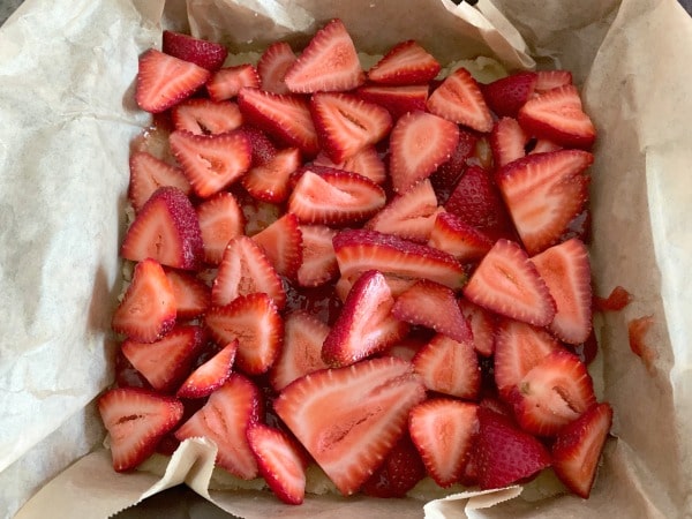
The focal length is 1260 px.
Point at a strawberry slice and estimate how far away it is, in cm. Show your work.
Position in the image: (351, 415)
Edge pixels: (303, 445), (415, 376)
Size in the image = √((415 - 303)² + (445 - 376)²) = 132 px
Real size ≈ 5.5 cm
Depth = focal length × real size / size in the image = 1260 × 5.5 / 132 = 52.5 cm
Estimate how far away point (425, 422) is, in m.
0.519
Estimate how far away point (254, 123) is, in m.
0.588
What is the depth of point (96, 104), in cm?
55.9
